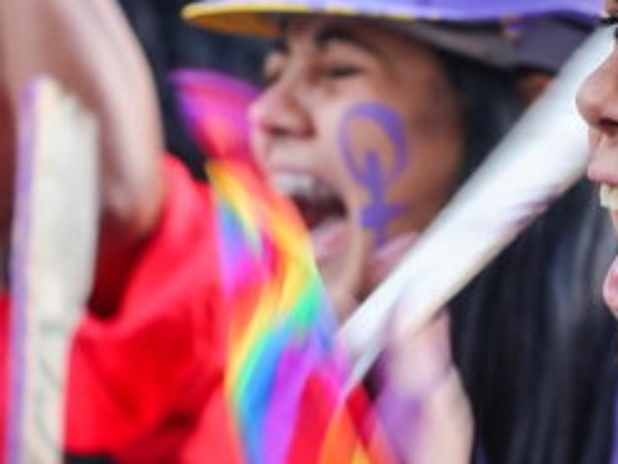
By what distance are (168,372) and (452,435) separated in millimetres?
558

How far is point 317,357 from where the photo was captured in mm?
2434

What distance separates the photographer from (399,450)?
7.62ft

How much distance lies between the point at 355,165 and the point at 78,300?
560 mm

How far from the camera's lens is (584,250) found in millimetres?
2800

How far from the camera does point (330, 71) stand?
9.91 feet

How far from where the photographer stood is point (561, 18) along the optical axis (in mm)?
2940

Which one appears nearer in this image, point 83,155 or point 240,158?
point 83,155

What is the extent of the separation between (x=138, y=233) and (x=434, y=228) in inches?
19.0

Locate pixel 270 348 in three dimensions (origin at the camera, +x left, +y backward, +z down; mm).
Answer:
(51, -2514, 155)

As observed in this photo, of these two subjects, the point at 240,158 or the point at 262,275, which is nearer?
the point at 262,275

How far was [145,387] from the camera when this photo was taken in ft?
9.28

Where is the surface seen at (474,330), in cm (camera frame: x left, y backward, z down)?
(-25, -281, 15)

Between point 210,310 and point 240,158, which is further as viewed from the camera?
point 240,158

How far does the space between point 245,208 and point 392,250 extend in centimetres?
24

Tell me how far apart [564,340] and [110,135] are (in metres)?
0.75

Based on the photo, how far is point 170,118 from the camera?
3277 millimetres

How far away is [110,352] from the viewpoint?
2822 millimetres

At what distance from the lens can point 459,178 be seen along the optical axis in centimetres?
297

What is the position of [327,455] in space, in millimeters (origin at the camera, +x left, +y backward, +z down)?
(-24, -2289, 272)

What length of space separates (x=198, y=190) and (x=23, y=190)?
1.70ft
